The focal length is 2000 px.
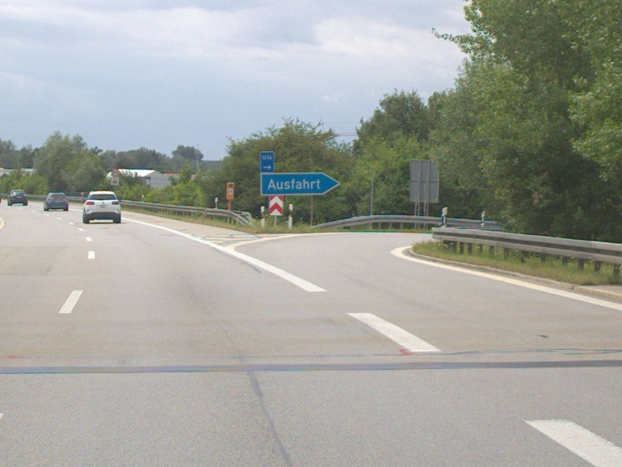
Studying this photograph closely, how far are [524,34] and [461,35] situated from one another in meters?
1.57

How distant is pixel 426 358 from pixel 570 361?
4.92 feet

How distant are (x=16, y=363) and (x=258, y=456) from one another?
724 cm

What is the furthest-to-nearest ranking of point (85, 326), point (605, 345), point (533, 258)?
point (533, 258)
point (85, 326)
point (605, 345)

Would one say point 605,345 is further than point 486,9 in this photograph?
No

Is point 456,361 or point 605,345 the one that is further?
point 605,345

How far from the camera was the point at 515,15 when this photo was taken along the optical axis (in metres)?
48.3

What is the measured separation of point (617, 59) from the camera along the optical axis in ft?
154

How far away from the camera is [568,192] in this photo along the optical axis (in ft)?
153

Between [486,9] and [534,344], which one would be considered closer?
[534,344]

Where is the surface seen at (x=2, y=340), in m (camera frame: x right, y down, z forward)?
(-3.33, 1.15, 21.52)

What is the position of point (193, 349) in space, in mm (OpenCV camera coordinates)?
(-1219, 1187, 20665)

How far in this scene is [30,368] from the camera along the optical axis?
59.6ft

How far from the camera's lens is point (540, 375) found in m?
17.4

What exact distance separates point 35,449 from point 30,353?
7349 millimetres

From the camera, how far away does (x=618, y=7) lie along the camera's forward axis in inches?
1949

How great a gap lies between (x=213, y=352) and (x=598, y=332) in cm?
499

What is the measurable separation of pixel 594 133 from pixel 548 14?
141 inches

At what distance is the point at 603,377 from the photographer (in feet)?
56.6

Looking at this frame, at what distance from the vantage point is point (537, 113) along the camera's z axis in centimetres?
5207

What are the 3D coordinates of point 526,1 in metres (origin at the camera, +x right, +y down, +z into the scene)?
(5.34, -5.71, 49.91)

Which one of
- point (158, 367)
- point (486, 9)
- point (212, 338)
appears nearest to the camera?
point (158, 367)

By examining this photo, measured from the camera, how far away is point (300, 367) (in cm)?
1827
